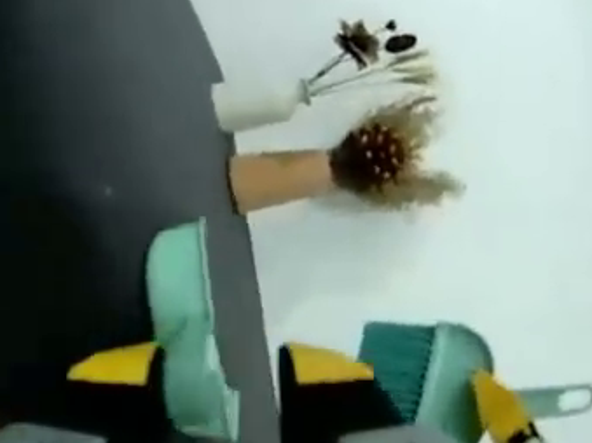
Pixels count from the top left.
[request] What's the depth to the point at [385, 149]? Answer in mm. A rough figure will do. Format: JSON
[reply] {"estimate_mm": 477}
[request] What's the depth to the point at [34, 32]? Answer in mm. A rough figure will do. Format: JSON
[reply] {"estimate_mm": 92}
[request] What's the depth to the point at [278, 286]? Answer in mm. A rough figure will do. Format: JSON
[reply] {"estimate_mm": 638}
[request] What's the depth to the point at [456, 53]? Answer in mm. A rough figure will do. Format: JSON
[reply] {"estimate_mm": 666}
[request] What's the depth to the point at [44, 60]? Answer in mm. A rough figure will do. Format: JSON
[reply] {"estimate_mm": 99}
[request] What's the depth to the point at [323, 309]? Answer in mm. A rough figure will do. Format: JSON
[reply] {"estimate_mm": 634}
